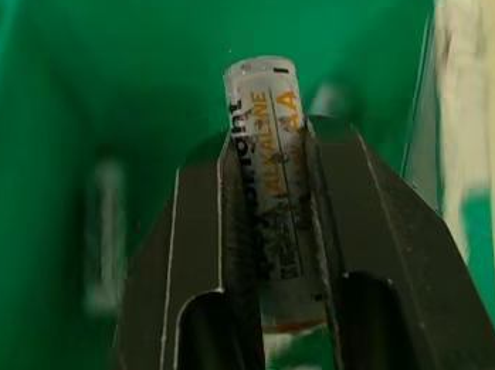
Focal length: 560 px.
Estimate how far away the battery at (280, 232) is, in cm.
9.3
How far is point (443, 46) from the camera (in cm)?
13.5
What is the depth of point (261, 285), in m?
0.084
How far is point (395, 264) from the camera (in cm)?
6.1
